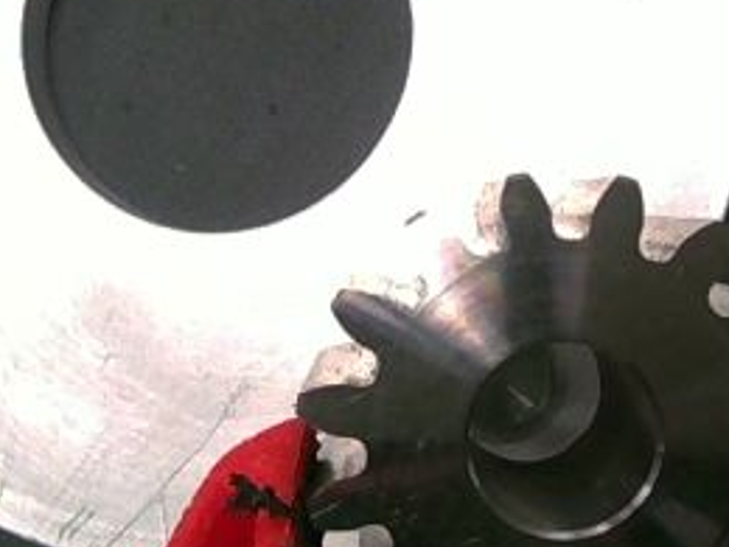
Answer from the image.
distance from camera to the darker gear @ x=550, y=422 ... 9.3 centimetres
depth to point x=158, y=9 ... 15.0 centimetres
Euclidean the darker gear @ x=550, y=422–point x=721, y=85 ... 6.4 centimetres
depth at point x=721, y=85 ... 13.5 centimetres
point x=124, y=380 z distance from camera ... 14.6 centimetres
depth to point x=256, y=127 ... 14.9 centimetres
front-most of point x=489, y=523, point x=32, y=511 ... point x=489, y=523
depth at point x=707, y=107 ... 13.5 centimetres
